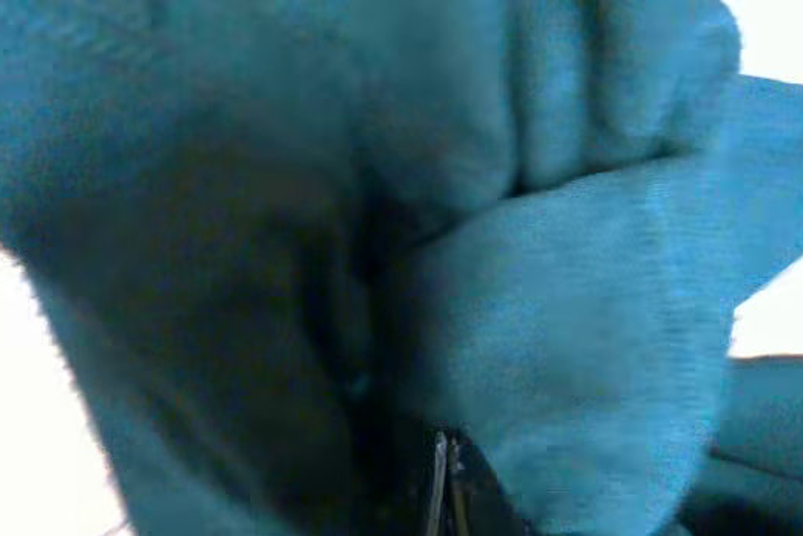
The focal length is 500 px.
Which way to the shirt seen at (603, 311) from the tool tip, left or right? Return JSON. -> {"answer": "right"}
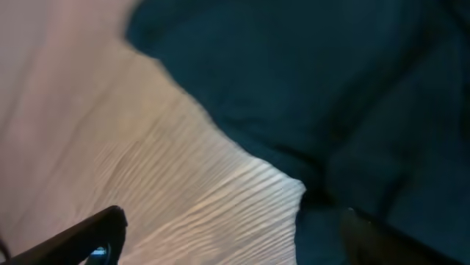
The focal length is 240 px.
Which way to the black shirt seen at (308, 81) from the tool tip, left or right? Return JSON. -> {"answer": "right"}
